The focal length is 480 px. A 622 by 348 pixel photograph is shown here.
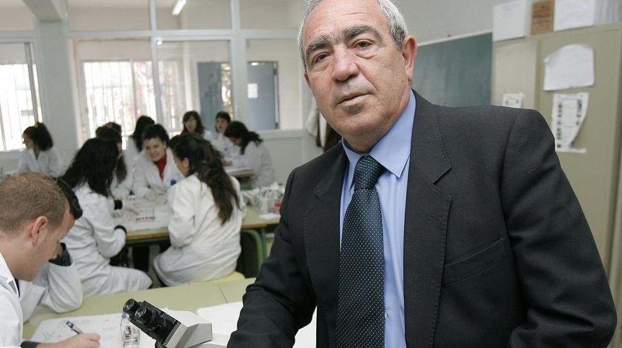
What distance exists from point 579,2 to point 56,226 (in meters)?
2.82

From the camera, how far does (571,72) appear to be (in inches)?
109

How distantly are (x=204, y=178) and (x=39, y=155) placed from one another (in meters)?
3.13

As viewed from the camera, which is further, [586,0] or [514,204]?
[586,0]

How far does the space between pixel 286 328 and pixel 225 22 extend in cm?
739

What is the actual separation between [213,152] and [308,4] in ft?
7.49

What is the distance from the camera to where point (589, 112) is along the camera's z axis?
107 inches

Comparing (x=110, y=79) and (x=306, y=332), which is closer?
(x=306, y=332)

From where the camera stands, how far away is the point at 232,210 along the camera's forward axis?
3.13m

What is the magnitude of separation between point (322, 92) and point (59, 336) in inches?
57.9

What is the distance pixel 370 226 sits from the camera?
3.15 ft

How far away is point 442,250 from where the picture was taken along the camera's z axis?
877 mm

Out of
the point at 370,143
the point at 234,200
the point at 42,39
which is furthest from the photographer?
the point at 42,39

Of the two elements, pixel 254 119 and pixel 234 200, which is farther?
pixel 254 119

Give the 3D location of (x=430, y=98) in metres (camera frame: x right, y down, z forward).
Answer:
(1.19, -0.75, 4.88)

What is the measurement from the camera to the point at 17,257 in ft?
4.55

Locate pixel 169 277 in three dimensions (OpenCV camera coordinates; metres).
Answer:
(-0.97, 0.71, 3.20)

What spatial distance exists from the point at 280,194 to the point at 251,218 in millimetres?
389

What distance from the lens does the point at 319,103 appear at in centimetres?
104

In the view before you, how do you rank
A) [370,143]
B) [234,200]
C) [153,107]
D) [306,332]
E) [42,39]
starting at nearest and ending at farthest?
[370,143] < [306,332] < [234,200] < [42,39] < [153,107]

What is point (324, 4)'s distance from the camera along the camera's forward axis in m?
1.00

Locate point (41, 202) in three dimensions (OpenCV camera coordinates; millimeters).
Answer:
(-835, 89, 1427)

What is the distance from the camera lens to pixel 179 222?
3.03 metres
